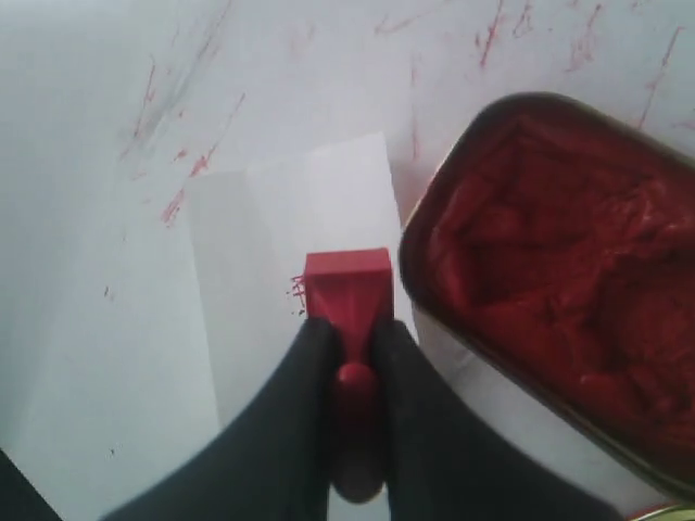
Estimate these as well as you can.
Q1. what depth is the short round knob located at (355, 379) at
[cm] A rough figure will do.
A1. 10 centimeters.

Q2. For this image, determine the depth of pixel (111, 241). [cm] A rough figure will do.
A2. 29 centimeters.

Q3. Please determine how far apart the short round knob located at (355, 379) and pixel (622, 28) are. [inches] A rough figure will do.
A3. 6 inches.

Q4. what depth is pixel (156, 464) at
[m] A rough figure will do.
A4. 0.28 meters.

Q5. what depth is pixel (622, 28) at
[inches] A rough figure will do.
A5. 7 inches.

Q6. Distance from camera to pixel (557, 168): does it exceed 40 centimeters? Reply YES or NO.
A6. NO.

